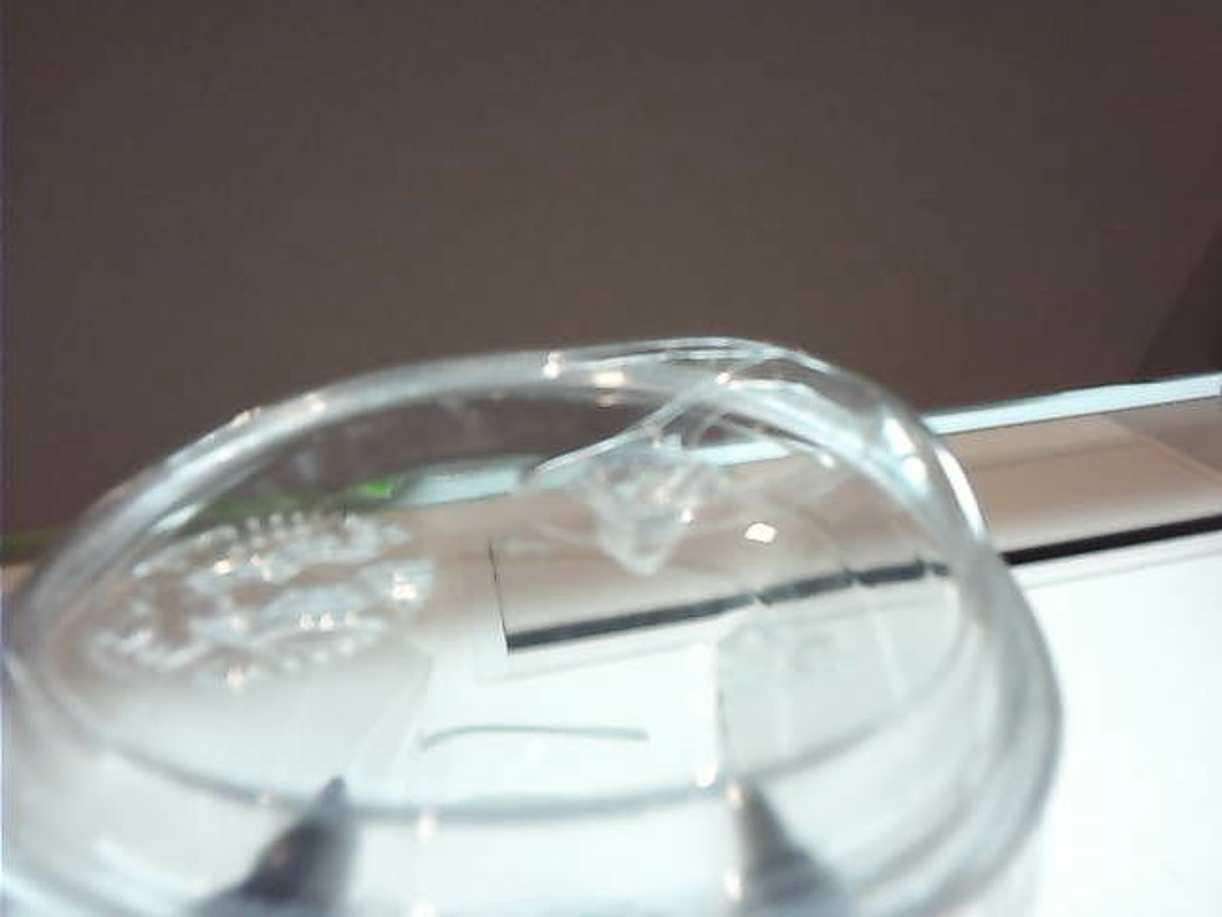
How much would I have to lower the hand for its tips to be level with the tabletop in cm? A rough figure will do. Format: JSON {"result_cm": 14}
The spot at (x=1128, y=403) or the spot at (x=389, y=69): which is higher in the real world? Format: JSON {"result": "spot at (x=389, y=69)"}
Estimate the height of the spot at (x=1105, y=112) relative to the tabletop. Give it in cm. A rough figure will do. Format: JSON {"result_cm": 18}
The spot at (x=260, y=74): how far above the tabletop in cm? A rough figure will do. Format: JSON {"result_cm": 21}
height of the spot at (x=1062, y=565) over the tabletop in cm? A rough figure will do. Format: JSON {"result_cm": 0}
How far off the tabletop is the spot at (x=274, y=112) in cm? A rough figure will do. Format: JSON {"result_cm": 19}
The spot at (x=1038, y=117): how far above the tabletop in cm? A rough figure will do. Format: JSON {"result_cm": 18}
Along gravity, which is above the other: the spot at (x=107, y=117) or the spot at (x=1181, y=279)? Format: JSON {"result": "spot at (x=107, y=117)"}
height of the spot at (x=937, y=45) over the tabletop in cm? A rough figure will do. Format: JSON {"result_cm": 21}
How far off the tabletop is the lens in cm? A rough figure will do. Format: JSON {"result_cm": 22}
